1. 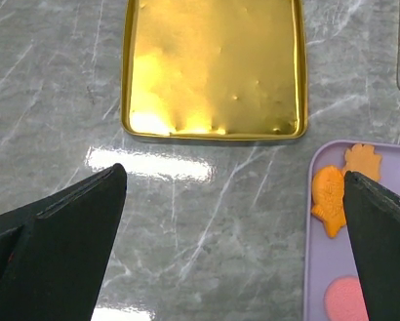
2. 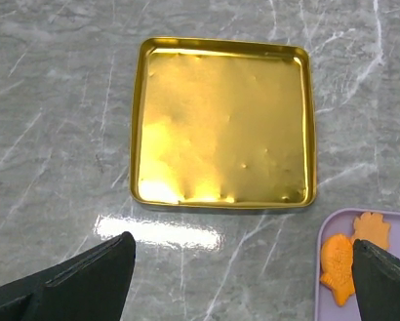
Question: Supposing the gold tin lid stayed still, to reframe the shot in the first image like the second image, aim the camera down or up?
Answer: Up

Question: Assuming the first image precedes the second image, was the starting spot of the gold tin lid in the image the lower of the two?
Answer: No

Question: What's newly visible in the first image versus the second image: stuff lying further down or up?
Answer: Down

